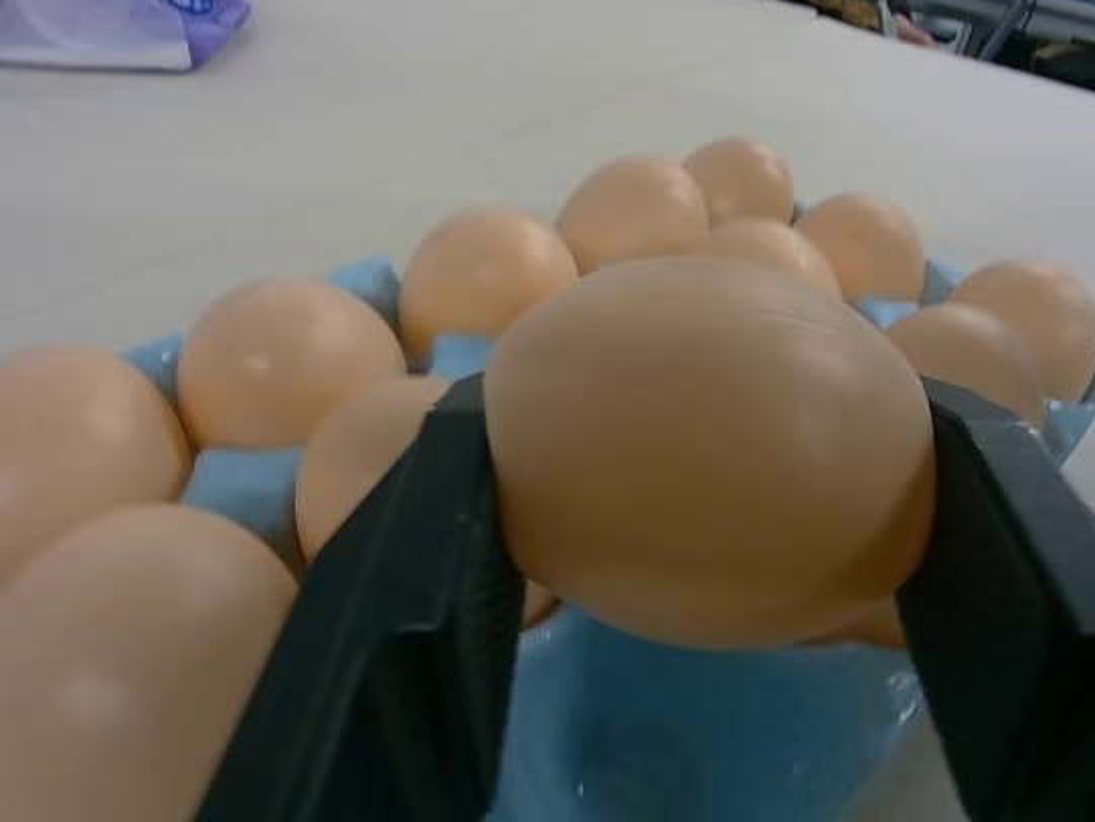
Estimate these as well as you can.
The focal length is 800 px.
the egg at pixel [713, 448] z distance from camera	7.1 centimetres
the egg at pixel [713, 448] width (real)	4.3 centimetres
